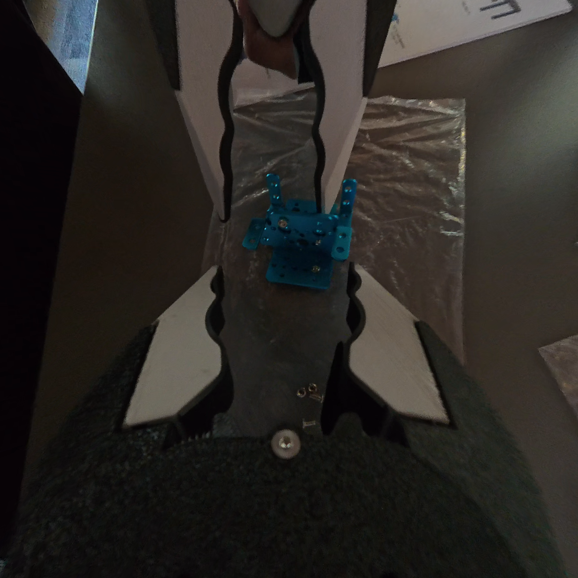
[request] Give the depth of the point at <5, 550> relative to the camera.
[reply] 5.7 inches.
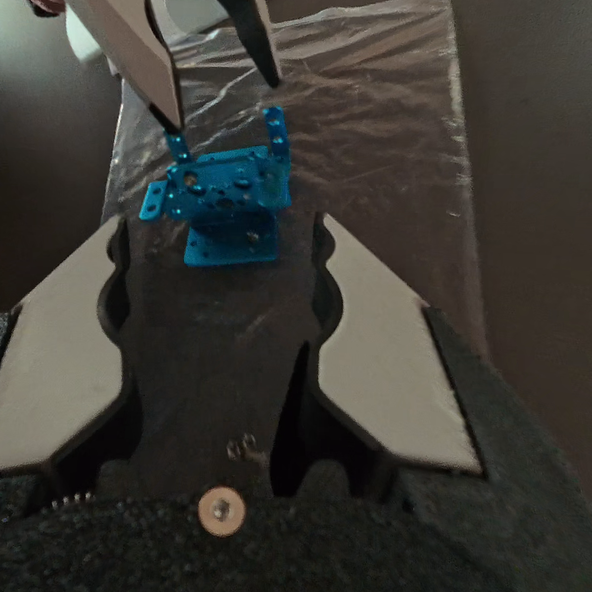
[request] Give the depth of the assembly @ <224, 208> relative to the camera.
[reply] 6.6 inches.
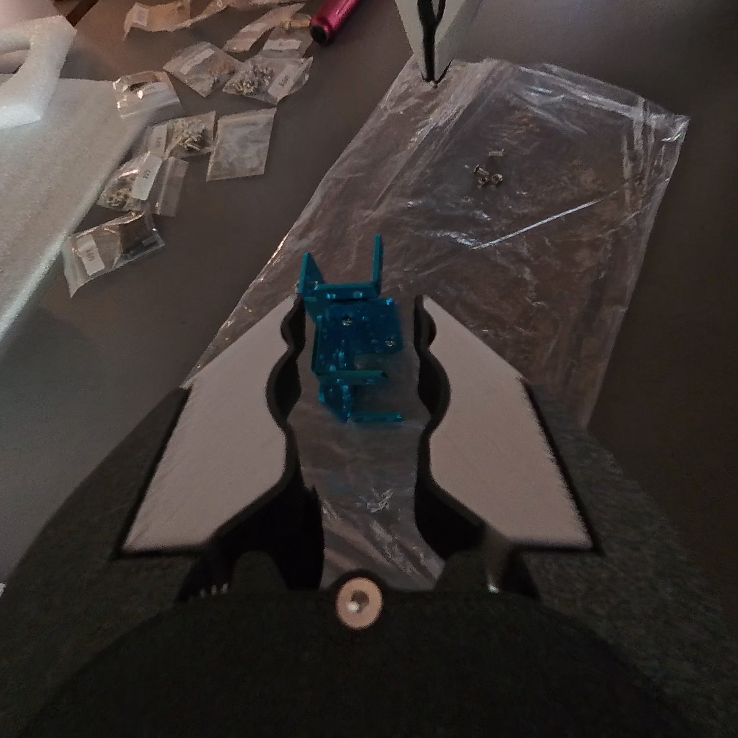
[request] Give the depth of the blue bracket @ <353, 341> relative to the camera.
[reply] 6.9 inches.
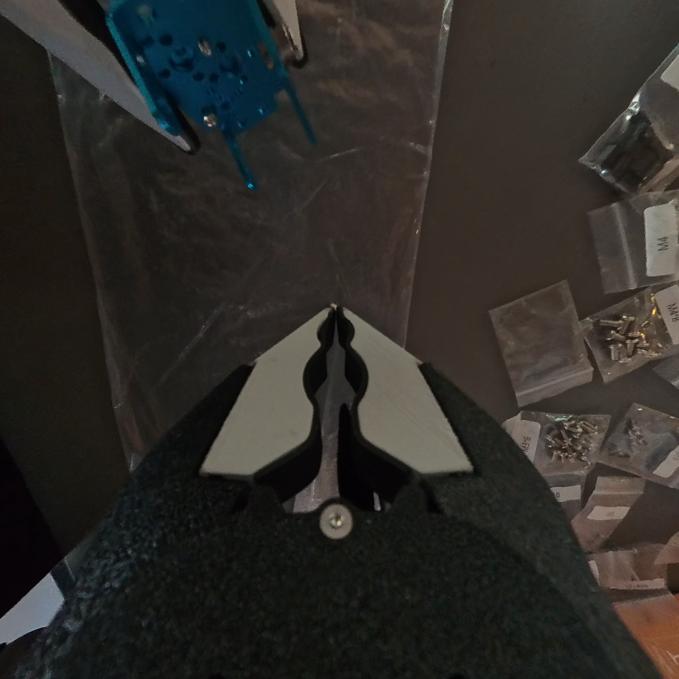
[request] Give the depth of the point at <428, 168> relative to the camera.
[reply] 5.3 inches.
